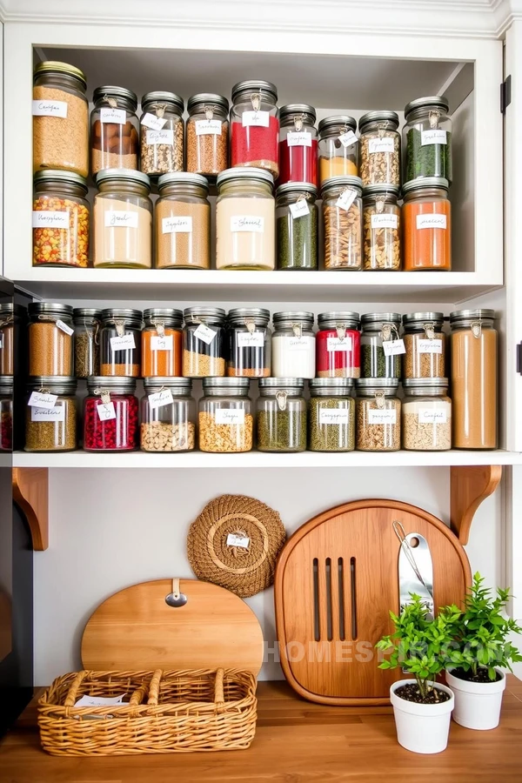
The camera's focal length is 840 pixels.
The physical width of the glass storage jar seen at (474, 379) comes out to 0.2 feet.
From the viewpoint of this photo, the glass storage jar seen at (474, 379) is 4.1 feet away.
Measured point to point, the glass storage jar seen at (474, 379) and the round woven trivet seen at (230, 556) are 1.6 feet apart.
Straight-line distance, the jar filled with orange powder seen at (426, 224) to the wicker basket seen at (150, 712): 2.7 feet.
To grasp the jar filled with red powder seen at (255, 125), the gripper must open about 0.2 feet.
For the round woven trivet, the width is 0.5 feet.
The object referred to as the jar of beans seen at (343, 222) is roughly 0.4 feet long.
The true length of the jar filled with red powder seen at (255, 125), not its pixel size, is 0.4 feet.
